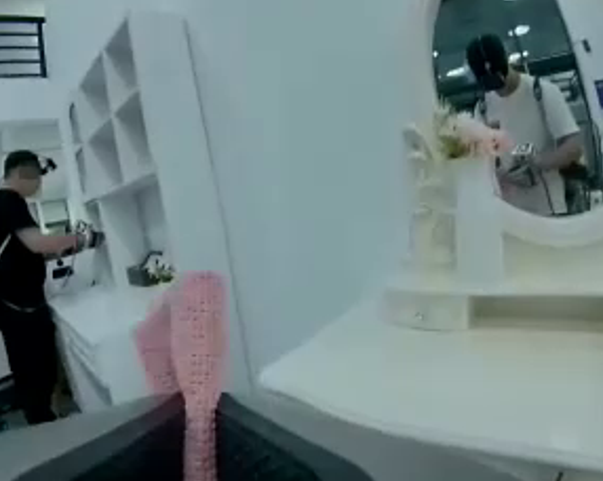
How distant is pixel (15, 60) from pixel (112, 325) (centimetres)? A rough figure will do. Close to 363 centimetres.
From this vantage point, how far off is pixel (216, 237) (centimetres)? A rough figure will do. Somewhere near 120 centimetres.
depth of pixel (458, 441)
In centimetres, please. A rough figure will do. Looks like 37 centimetres.
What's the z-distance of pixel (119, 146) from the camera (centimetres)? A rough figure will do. Looks like 115 centimetres.
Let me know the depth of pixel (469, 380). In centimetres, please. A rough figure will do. It's about 47 centimetres away.
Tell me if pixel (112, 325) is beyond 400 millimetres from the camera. yep
